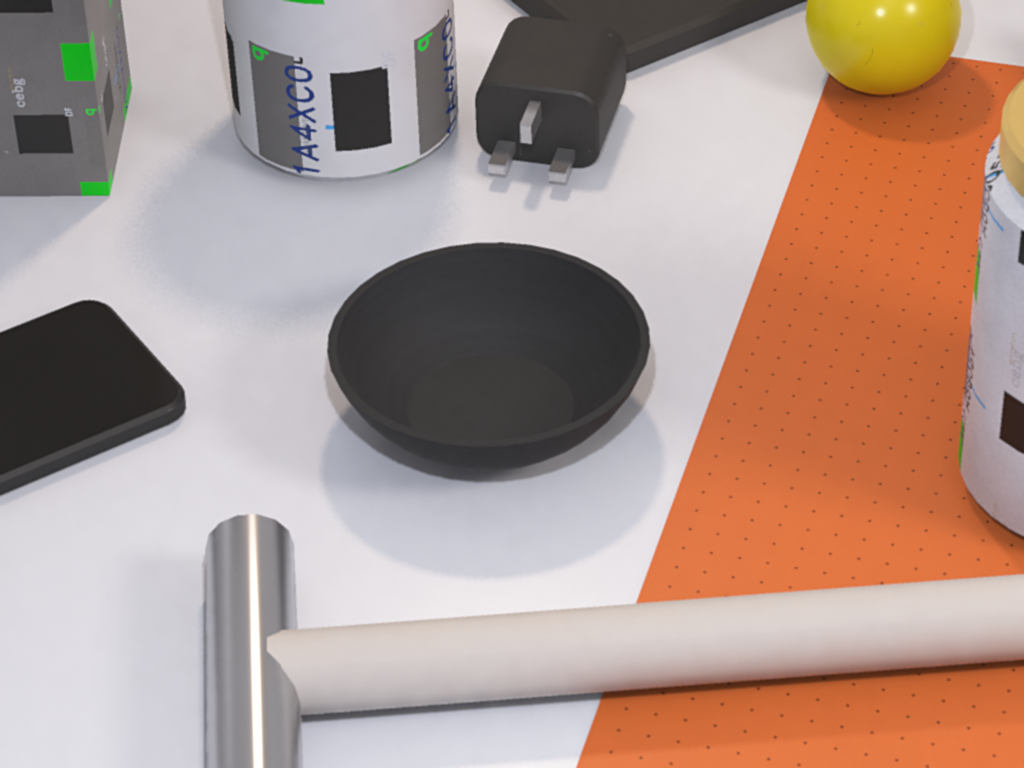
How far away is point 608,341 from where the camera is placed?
3.235ft

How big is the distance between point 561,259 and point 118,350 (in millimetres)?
150

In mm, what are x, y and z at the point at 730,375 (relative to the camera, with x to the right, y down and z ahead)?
(72, -3, 998)

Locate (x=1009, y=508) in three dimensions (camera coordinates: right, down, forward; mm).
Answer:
(152, 38, 925)

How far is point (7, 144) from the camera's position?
1.069 m

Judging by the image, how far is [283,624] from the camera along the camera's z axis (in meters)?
0.882

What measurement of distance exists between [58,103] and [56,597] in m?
0.211

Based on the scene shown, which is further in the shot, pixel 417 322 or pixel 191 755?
pixel 417 322

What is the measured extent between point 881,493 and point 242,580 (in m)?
0.206

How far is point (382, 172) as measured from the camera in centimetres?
108.1

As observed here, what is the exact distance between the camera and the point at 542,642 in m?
0.872

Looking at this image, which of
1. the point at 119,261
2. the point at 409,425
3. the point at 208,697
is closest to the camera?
the point at 208,697

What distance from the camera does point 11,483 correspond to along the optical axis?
3.149 ft

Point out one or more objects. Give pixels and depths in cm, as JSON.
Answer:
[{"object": "bowl", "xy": [489, 353], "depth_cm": 100.4}]

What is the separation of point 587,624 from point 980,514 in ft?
0.476

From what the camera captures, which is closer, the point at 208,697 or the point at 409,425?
the point at 208,697

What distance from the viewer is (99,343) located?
3.303 ft

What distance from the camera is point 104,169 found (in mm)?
1076
